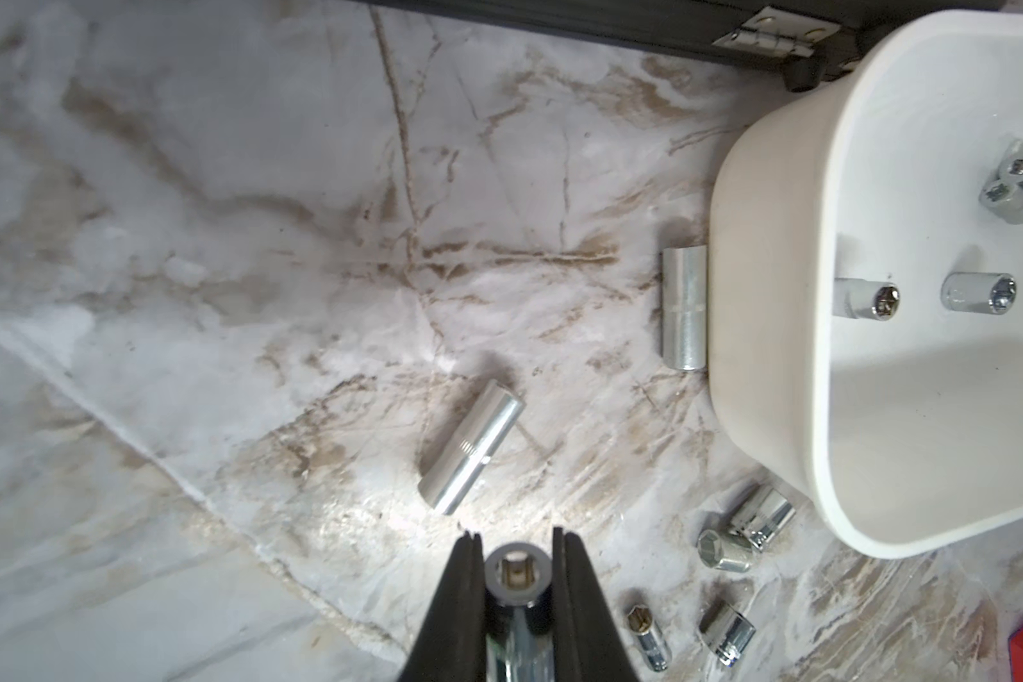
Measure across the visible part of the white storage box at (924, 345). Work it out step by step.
True size ~ 16.1 cm
Endpoints: (924, 18), (924, 552)
Size in the image = 552 - 18 = 534 px
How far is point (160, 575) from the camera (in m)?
0.145
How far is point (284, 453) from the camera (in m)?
0.152
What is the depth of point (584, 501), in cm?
18.8
